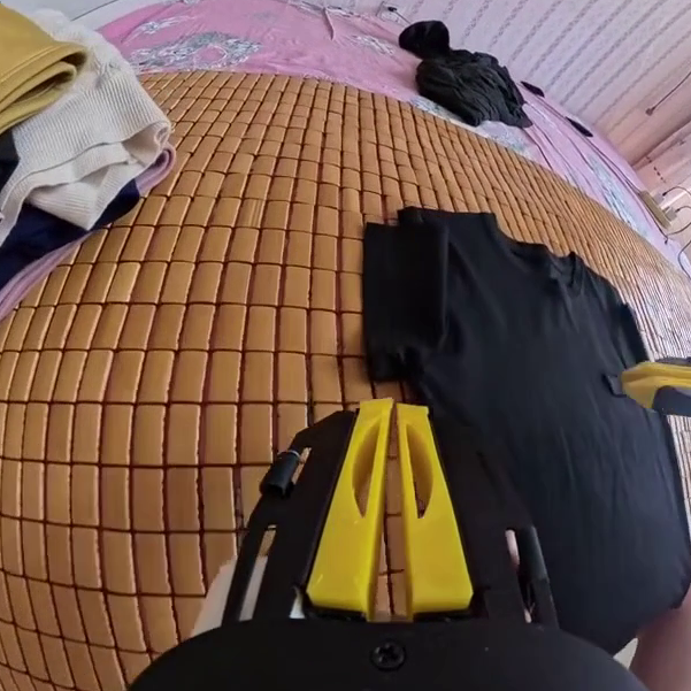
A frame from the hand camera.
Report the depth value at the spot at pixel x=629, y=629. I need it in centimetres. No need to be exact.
18 cm
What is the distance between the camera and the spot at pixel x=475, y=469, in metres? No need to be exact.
0.08 m
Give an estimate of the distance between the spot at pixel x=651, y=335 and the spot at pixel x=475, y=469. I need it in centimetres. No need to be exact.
64 cm
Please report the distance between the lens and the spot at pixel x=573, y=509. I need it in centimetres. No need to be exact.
23 cm
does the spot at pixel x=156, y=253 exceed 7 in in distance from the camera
yes
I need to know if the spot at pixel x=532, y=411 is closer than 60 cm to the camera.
yes
